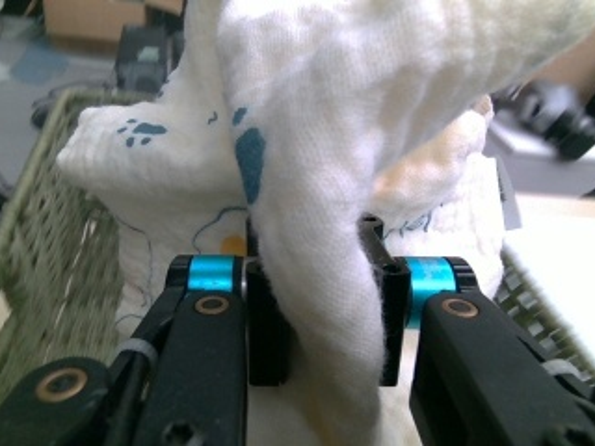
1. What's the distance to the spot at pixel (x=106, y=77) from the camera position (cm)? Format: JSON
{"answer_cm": 199.4}
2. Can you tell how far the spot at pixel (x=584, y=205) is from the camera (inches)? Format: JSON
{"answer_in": 21.8}
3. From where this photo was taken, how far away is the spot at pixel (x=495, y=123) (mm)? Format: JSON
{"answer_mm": 2423}
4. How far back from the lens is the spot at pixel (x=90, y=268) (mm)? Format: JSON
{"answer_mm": 294}
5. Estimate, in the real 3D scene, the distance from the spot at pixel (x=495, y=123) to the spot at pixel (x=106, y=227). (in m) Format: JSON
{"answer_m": 2.540}
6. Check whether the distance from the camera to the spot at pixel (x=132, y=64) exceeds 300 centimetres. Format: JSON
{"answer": false}
